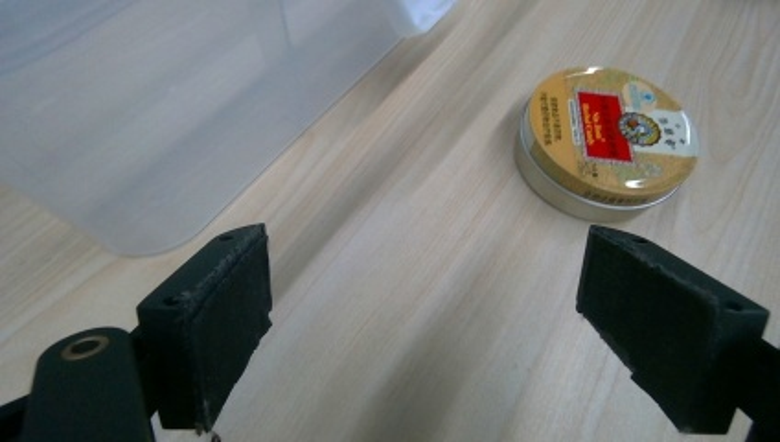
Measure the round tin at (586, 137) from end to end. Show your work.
Physical size ~ 6.6 cm
Endpoints: (526, 107), (679, 183)
Size in the image = sqrt((679 - 526)**2 + (183 - 107)**2) = 171 px
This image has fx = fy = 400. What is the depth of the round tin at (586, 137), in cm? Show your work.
Distance from the camera = focal length * physical size / size in the image = 400 * 6.6 / 171 = 15.4 cm
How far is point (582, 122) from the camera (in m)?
0.17
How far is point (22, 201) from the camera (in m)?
0.17
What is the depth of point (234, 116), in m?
0.18
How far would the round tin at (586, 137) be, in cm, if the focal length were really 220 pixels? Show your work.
Distance from the camera = focal length * physical size / size in the image = 220 * 6.6 / 171 = 8.5 cm
